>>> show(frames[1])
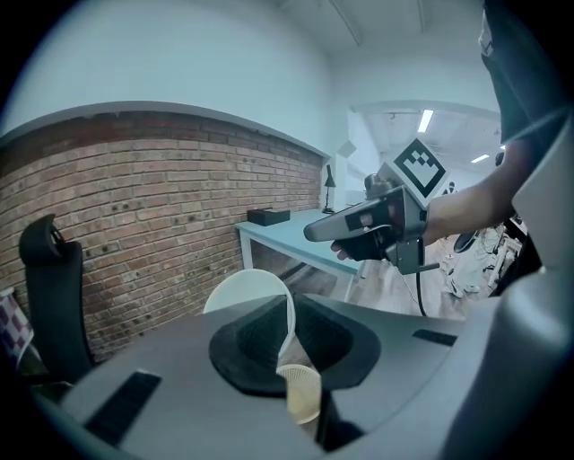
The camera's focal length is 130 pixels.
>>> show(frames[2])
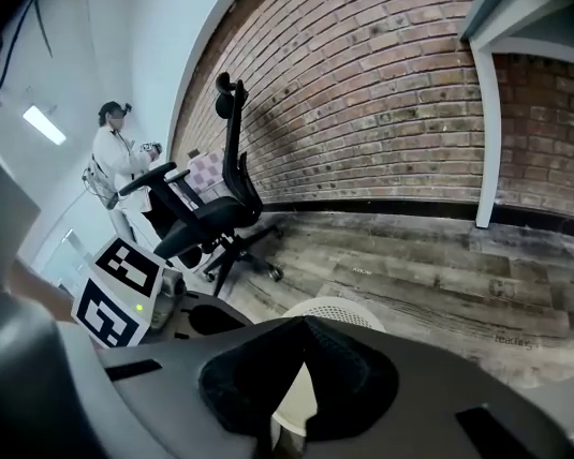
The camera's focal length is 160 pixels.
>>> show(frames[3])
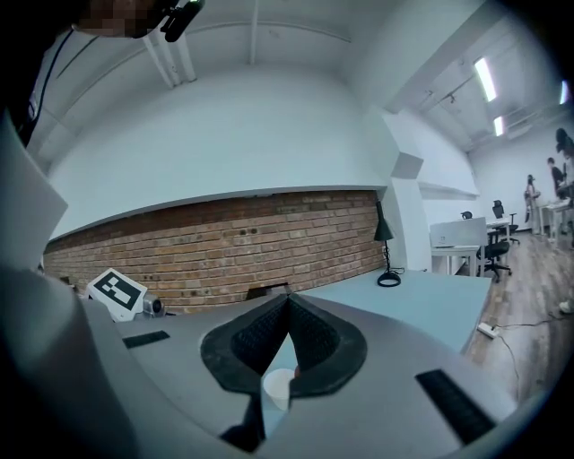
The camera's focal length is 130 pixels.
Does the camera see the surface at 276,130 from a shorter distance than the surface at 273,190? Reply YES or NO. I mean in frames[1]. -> YES
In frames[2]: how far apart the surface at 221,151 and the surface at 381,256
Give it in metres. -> about 1.438 metres
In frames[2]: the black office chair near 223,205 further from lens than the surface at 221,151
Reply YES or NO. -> NO
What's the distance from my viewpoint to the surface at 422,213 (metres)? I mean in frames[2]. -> about 0.657 metres
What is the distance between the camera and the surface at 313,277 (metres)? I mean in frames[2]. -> about 0.743 metres
